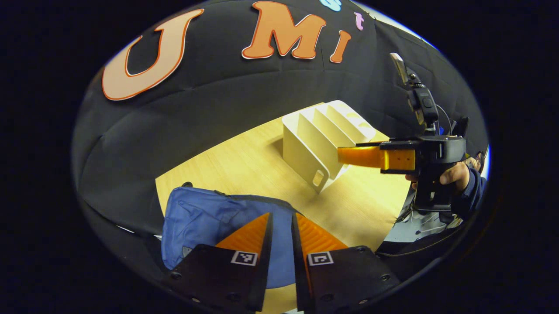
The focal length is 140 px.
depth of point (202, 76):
0.320 meters
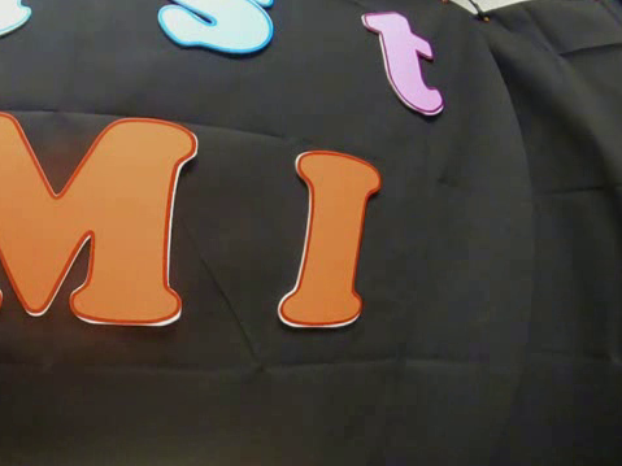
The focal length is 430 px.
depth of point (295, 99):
0.643 meters
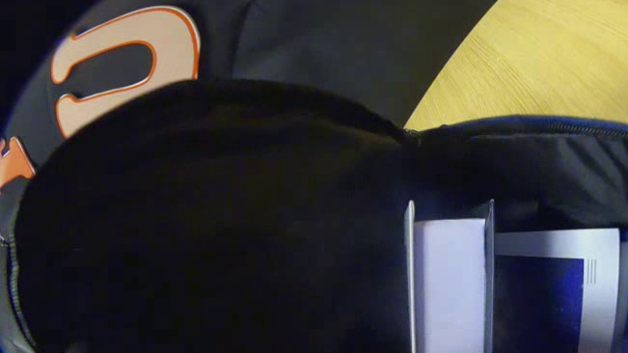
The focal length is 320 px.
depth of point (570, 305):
0.120 meters
